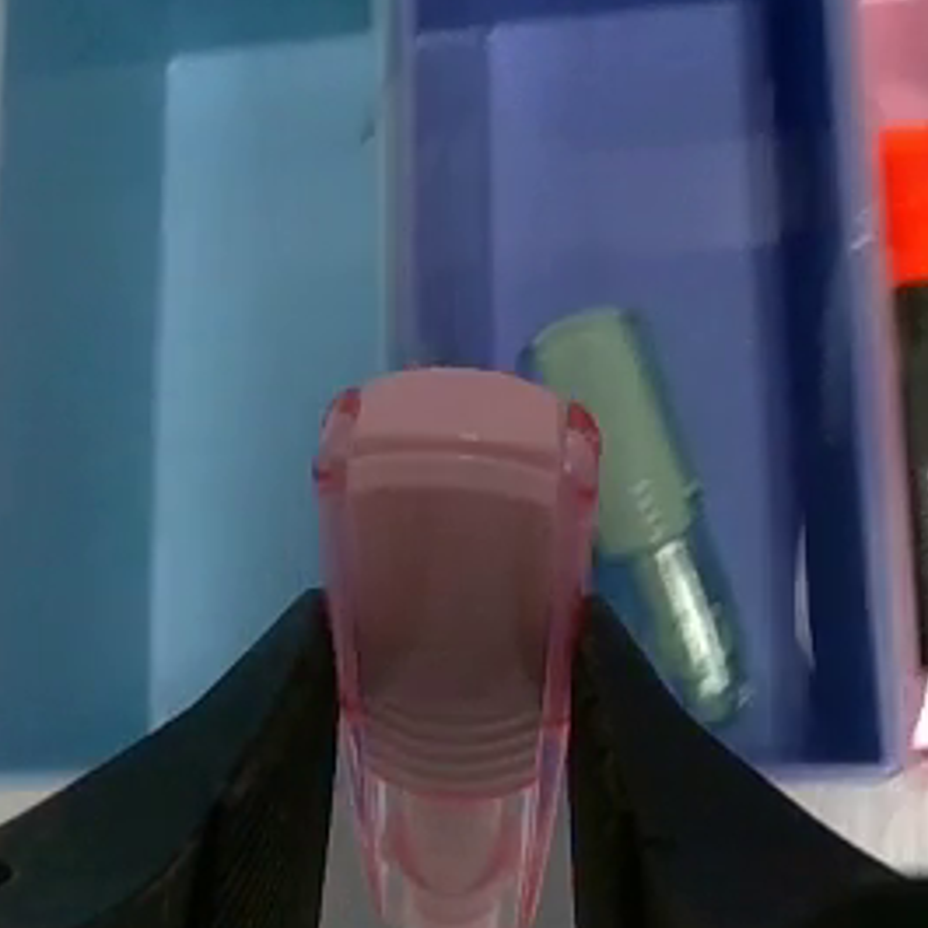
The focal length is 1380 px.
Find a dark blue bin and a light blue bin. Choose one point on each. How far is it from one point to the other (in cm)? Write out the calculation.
Dark blue bin: pixel (628, 131), depth ≈ 29.3 cm
Light blue bin: pixel (183, 183), depth ≈ 30.6 cm
Difference in the image plane ≈ 9.9 cm
Depth difference = 30.6 − 29.3 = 1.3 cm
Straight-line distance = √(difference in the image plane² + depth difference²) = √(9.9² + 1.3²) = 10.0 cm
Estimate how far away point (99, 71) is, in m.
0.277
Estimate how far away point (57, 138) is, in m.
0.260
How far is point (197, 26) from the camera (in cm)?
29.9
